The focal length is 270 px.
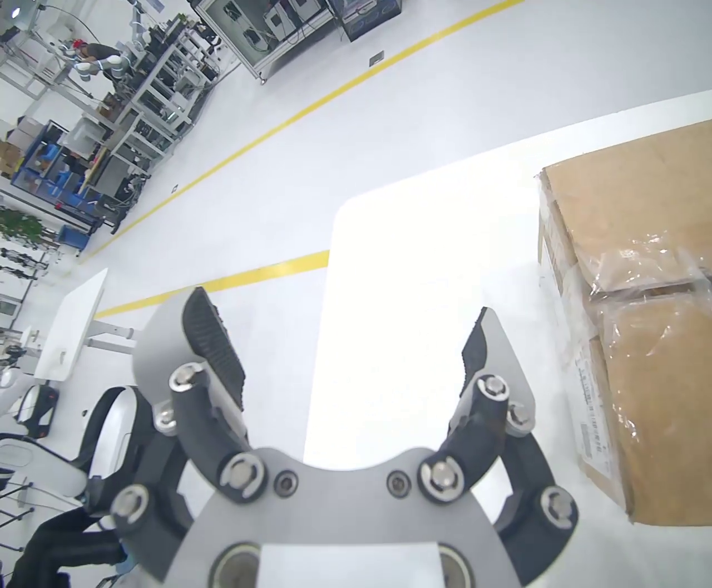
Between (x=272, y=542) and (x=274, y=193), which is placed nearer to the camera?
(x=272, y=542)

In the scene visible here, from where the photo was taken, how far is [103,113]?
3.795 m

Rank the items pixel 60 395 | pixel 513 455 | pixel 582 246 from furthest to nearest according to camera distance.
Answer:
pixel 60 395, pixel 582 246, pixel 513 455

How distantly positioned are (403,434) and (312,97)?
260.0cm

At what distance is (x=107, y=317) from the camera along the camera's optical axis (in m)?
2.855

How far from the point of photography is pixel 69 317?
1.415m

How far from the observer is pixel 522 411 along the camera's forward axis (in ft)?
0.258

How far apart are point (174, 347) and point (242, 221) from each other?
7.018 feet

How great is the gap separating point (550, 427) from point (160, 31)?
19.999 ft

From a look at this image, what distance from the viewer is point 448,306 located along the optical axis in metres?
0.371

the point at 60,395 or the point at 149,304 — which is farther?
the point at 60,395

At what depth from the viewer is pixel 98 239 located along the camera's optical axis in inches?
178.61

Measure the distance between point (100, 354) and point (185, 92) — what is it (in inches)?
156.59

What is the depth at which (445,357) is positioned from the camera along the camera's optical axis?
0.350 m

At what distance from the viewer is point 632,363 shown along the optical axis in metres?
0.136

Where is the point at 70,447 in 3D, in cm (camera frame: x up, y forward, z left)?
(-141.2, 225.1, 259.1)

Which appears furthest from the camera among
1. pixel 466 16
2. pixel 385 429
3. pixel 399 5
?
pixel 399 5

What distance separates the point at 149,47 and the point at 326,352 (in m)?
5.601

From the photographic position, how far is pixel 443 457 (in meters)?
0.061

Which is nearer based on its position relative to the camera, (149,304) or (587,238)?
(587,238)

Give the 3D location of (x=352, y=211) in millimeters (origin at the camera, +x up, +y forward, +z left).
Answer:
(172, 538, -12)

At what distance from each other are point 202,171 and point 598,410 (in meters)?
3.547

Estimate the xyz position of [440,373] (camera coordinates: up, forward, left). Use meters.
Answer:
(-0.100, 0.347, -0.122)
